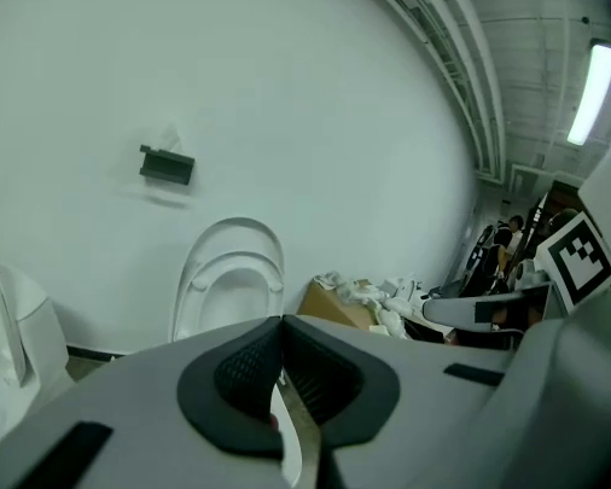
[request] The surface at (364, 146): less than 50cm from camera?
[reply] Nope
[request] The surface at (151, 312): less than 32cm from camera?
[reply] Nope
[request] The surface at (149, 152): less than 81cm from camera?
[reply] Yep
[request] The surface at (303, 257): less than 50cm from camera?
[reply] Nope
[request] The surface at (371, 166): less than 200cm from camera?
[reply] Yep
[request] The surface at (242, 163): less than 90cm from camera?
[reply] Yep
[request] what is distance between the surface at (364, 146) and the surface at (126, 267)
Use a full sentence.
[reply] The 3D distance between the surface at (364, 146) and the surface at (126, 267) comes to 122.2cm.
